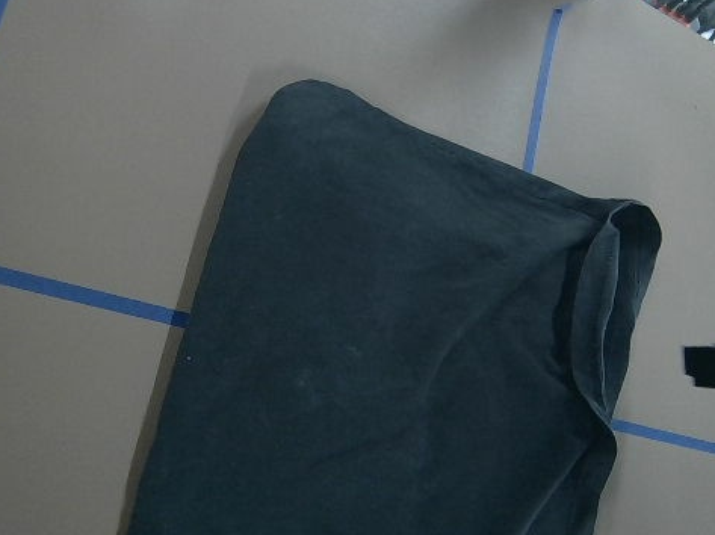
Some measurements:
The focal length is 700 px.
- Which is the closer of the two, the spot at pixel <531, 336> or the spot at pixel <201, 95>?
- The spot at pixel <201, 95>.
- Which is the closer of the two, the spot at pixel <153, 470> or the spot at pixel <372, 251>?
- The spot at pixel <153, 470>.
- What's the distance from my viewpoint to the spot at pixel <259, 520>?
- Approximately 0.461 meters.
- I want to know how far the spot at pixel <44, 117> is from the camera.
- Approximately 0.439 meters.
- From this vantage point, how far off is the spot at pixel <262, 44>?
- Approximately 0.502 meters.
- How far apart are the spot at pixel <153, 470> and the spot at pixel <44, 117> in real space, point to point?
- Approximately 0.227 meters.
